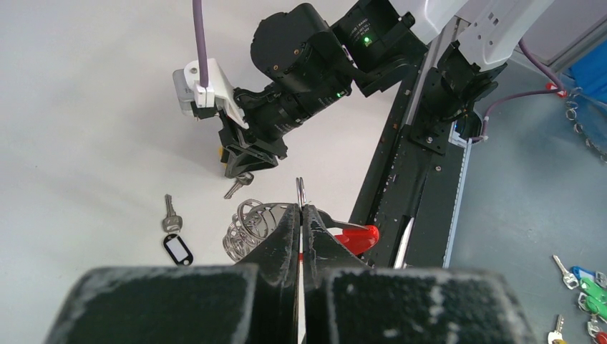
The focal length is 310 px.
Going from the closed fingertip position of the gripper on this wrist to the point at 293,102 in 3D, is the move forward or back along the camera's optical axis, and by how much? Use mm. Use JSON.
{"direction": "forward", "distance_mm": 172}

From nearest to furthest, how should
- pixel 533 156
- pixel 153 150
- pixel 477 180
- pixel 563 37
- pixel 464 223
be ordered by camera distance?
pixel 153 150 < pixel 464 223 < pixel 477 180 < pixel 533 156 < pixel 563 37

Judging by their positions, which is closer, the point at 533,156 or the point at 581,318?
the point at 581,318

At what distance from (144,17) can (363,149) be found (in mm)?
455

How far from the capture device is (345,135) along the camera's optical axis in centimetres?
52.5

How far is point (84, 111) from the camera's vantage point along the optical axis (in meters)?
0.45

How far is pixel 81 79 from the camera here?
1.536 ft

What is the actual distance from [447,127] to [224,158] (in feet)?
1.32

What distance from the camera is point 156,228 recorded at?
15.70 inches

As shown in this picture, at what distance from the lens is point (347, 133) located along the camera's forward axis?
20.77 inches

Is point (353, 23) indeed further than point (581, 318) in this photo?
No

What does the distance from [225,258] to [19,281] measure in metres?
0.23

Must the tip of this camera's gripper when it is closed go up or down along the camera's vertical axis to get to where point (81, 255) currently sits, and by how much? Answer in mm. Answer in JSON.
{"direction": "down", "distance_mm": 82}

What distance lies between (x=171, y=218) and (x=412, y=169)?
0.38 metres

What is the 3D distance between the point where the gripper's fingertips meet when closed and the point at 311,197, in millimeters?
314

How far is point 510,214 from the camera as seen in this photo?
516mm

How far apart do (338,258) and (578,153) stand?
0.76m

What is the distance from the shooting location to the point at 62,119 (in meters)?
0.44

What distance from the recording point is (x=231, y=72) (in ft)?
1.75

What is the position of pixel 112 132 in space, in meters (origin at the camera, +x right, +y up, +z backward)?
(-0.279, 0.058, -0.443)

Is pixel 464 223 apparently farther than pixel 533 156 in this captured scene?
No

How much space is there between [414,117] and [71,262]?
558 millimetres

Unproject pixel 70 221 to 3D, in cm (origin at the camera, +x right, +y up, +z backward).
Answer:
(-29.4, -6.1, -38.2)

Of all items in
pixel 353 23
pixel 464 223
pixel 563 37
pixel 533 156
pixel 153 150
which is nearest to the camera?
pixel 353 23

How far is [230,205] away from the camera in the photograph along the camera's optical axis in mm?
432

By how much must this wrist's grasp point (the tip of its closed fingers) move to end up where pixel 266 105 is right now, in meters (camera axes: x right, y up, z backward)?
(-0.040, 0.091, -0.185)

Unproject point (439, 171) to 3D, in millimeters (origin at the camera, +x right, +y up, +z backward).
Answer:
(230, 3, -524)
